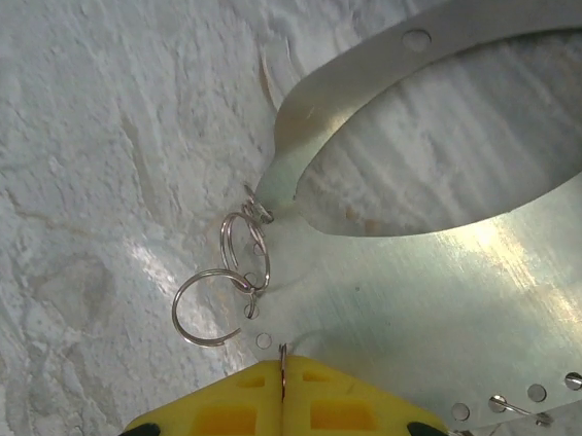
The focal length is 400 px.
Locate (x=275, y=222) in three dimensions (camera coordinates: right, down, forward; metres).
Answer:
(-0.005, 0.002, 0.141)

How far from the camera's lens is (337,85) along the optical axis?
0.464ft

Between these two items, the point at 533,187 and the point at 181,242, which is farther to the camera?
the point at 181,242

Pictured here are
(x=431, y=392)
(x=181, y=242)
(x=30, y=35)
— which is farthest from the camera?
(x=30, y=35)

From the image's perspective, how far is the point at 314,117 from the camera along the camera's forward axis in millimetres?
142

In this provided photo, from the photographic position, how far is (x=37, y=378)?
0.15 m

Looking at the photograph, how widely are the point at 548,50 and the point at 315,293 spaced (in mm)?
108

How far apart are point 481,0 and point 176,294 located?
14.4 centimetres

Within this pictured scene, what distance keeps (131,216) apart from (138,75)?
0.06m

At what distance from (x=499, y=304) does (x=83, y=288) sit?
148mm

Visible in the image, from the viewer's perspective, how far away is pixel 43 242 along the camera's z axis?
0.16m

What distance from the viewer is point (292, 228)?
0.457 ft

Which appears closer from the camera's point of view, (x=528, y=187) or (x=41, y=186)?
(x=528, y=187)

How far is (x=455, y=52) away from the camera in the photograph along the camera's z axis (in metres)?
0.14

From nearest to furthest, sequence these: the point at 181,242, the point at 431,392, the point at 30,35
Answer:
the point at 431,392 < the point at 181,242 < the point at 30,35

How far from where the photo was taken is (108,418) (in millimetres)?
147

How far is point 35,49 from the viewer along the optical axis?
0.17m

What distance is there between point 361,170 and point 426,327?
55 millimetres

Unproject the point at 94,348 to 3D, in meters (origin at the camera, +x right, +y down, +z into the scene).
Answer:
(-0.076, 0.050, 0.151)

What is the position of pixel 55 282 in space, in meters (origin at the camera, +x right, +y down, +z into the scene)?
(-0.095, 0.026, 0.157)

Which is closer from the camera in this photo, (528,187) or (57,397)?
(528,187)

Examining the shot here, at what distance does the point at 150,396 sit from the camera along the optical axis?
145 millimetres

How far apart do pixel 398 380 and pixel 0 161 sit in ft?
0.59
